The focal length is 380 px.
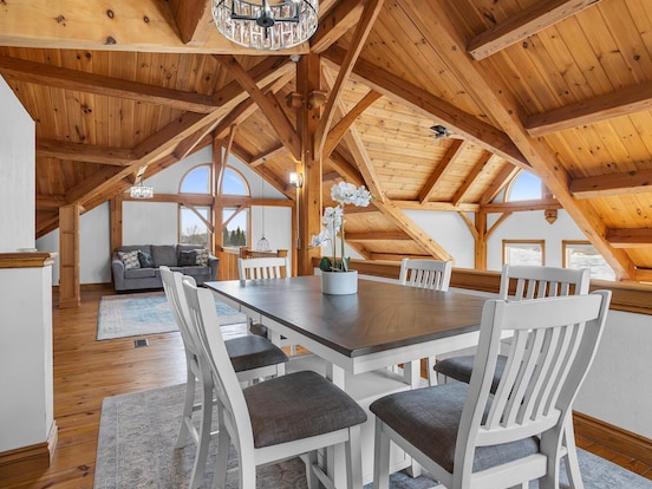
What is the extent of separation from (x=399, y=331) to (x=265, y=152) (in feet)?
25.9

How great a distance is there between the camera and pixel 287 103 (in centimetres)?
435

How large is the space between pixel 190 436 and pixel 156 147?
379 cm

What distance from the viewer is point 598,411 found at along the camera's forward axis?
6.57 feet

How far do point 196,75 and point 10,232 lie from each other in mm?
2634

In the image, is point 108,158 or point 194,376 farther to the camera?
point 108,158

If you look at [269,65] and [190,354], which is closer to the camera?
[190,354]

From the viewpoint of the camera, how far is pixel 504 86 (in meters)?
3.50

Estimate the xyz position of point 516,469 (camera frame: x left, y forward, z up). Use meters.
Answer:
(-0.54, 1.09, -0.64)

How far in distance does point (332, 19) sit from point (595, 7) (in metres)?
2.05

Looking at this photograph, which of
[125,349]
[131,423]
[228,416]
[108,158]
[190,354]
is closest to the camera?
[228,416]

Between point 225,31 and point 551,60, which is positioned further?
point 551,60

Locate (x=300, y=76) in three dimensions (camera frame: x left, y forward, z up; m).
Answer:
(0.28, 4.15, 1.83)

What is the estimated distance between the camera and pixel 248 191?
9.76m

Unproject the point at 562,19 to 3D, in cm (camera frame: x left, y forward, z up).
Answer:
(-160, 261, 152)

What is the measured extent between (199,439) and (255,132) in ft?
23.8

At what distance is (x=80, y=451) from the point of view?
1999mm

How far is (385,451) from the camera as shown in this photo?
1321 millimetres

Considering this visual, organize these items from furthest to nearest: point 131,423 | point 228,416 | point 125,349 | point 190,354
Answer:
1. point 125,349
2. point 131,423
3. point 190,354
4. point 228,416

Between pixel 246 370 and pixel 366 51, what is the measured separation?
368 cm

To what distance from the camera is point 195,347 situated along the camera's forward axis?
163cm

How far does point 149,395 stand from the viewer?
2.69m

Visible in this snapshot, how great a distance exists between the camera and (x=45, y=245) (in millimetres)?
7636
